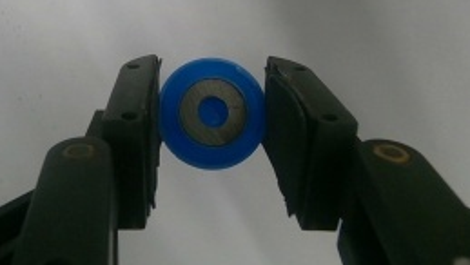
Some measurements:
[request] I'd like to know the width of the blue disc near (x=211, y=97). Answer in cm. Tell me briefly.
[reply] Best guess: 2.3 centimetres.
[request] Find the distance between the blue disc near (x=211, y=97) and the camera. Answer in cm. Tell me briefly.
[reply] Roughly 8.9 centimetres.
